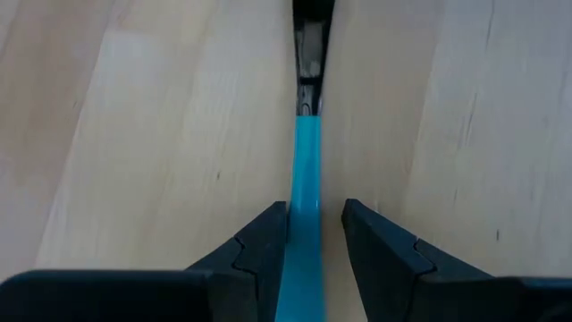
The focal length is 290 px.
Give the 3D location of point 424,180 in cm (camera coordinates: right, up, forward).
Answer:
(4.1, -0.5, 8.8)

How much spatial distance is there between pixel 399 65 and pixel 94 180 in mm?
108

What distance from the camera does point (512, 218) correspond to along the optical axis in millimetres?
85

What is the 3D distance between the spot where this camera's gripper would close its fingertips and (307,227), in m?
0.022

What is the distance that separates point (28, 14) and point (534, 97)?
167 mm

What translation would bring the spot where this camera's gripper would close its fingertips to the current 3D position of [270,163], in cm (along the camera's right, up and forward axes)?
(-1.6, 1.9, -1.7)

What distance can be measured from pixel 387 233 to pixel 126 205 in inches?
3.28

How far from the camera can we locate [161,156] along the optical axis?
0.096 metres

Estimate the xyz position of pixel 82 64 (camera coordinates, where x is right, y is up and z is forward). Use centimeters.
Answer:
(-7.1, 3.4, 9.9)

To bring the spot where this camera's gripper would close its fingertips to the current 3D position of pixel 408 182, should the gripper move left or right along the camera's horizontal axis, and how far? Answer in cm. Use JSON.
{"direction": "right", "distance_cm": 2.7}

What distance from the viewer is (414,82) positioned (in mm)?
89

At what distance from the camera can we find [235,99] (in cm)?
9.4

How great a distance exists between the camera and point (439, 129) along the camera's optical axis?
8.8 centimetres

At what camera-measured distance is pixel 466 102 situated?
8.7cm

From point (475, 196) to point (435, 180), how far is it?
1.2 centimetres

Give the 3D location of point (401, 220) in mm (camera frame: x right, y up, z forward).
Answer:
(35, -17, 88)

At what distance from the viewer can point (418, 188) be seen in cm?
8.8

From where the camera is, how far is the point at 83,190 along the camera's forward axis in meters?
0.098

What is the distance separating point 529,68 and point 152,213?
0.126m

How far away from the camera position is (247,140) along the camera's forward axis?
0.094 m
